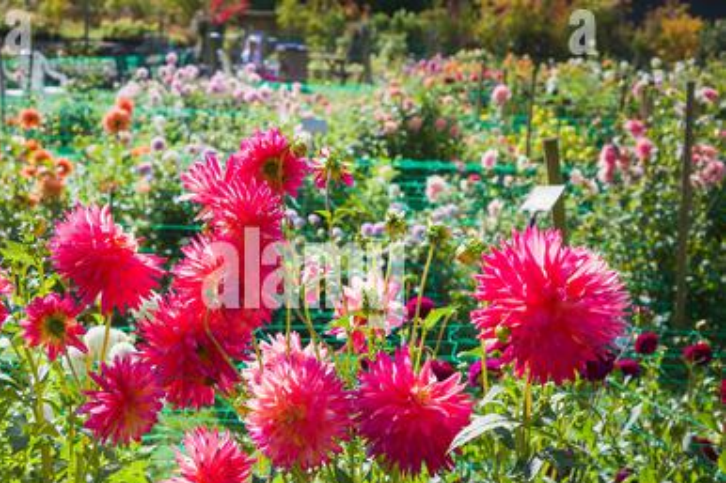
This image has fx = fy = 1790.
Question: Work out how far the spiky pink dahlia bloom at <548, 305> is from the spot at <115, 376>.
Options: 0.3 metres | 1.1 metres | 0.6 metres
Answer: 0.6 metres

Question: Give the depth of the spot at <520, 320> relative to the camera.
Options: 4.4 metres | 1.4 metres | 2.1 metres | 3.0 metres
Answer: 2.1 metres

Question: Give the depth of the spot at <115, 376> relative to the camera.
Options: 1.2 metres | 2.2 metres | 0.6 metres | 0.3 metres
Answer: 2.2 metres

Question: Is the spiky pink dahlia bloom at <548, 305> more than 4.3 metres from where the picture was taken?
Options: No | Yes
Answer: No

Question: How much distance separates the camera from the spot at <290, 391>?
Options: 2.1 metres | 0.6 metres | 1.1 metres
Answer: 2.1 metres

Question: If I drew a straight line from the spot at <290, 391> to the spot at <102, 384>, how long would it be?
Options: 0.3 metres | 0.2 metres | 0.1 metres
Answer: 0.3 metres

Question: Can you tell how far the spot at <102, 384> is from the camera?
Options: 2.2 metres | 1.4 metres
Answer: 2.2 metres

